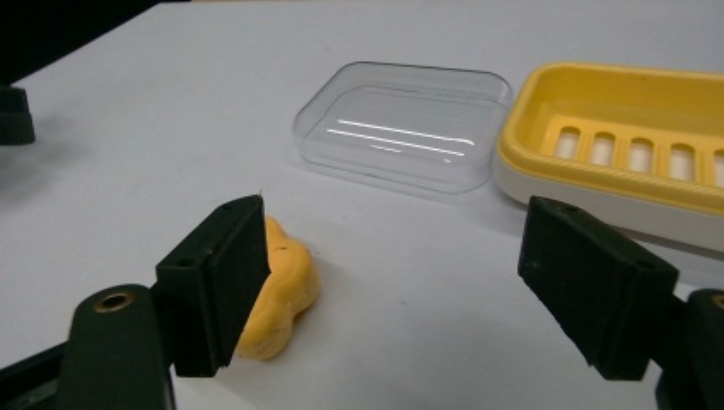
Q1. Give me the range from the camera to the yellow soap dish at 624,146.
A1. 19.7 centimetres

Q2. The spot at pixel 648,163 is how far from the camera?
A2. 19.0 centimetres

Q3. How far do you reckon the yellow soap dish at 624,146 is from the spot at pixel 21,240?
A3. 37.3 centimetres

Q4. Tell me how far into the scene the spot at pixel 50,180 sits, measured from the camera.
A4. 28.6 centimetres

Q5. In this picture, how far from the camera is the spot at pixel 412,286?
A5. 17.3 centimetres

Q6. camera to the spot at pixel 21,240 distance pls
A6. 24.4 centimetres

Q7. Work out how far the spot at pixel 176,277 is from the camera's viewpoint.
A7. 6.5 centimetres

Q8. Is it more than 10 centimetres from the camera to the spot at pixel 436,222?
A8. Yes

